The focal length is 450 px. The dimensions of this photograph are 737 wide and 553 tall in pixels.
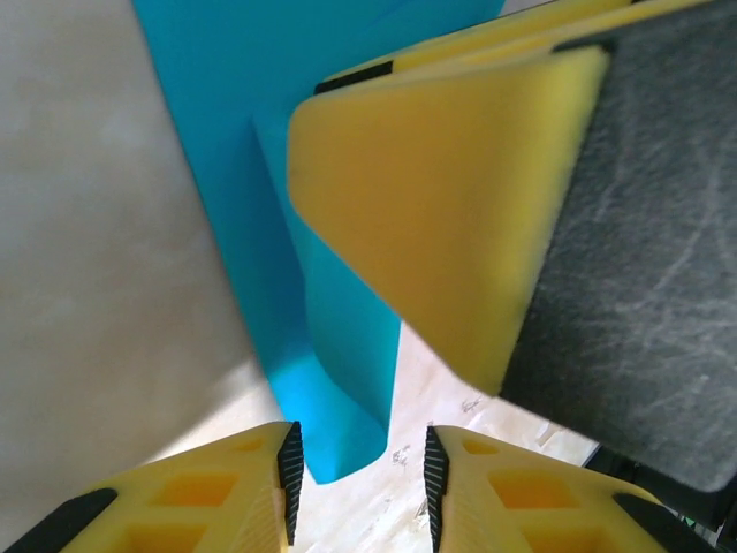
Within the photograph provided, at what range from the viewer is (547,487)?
0.230ft

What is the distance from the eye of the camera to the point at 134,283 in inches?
3.24

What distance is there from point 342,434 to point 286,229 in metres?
0.061

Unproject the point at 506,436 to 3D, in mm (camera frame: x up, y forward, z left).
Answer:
(-72, 210, -67)

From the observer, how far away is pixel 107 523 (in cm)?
5.6

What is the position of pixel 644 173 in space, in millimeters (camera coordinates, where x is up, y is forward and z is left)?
(9, 38, -24)

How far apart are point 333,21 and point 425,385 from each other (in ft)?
0.365

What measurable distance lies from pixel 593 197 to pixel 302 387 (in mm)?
89

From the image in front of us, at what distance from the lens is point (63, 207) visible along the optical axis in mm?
72

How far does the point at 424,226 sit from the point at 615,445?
0.035 meters

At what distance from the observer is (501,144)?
0.040m

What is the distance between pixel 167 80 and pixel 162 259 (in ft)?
0.104

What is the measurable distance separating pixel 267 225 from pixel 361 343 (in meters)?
0.038

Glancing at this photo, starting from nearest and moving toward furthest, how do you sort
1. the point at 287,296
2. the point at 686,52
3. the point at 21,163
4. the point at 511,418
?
the point at 686,52 < the point at 21,163 < the point at 287,296 < the point at 511,418

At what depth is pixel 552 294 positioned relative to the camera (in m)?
0.044

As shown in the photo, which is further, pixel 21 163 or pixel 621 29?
pixel 21 163

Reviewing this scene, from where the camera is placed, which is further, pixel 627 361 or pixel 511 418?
pixel 511 418

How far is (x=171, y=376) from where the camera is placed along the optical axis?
92mm

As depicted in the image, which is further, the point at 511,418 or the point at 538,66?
the point at 511,418

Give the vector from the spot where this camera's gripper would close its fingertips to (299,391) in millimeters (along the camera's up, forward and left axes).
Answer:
(7, 20, 16)

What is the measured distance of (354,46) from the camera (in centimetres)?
9.8

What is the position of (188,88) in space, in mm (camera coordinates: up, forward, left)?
(34, 79, 30)

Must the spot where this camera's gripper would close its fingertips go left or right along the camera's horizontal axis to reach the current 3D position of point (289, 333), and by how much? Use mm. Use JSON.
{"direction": "left", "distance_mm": 18}

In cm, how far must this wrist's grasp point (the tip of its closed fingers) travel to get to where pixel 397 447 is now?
6.5

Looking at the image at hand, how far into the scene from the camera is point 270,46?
0.283ft

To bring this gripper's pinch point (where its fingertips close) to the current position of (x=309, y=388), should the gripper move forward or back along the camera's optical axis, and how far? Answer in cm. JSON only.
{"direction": "forward", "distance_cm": 2.1}

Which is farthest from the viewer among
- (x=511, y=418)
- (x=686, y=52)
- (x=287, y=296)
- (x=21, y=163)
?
(x=511, y=418)
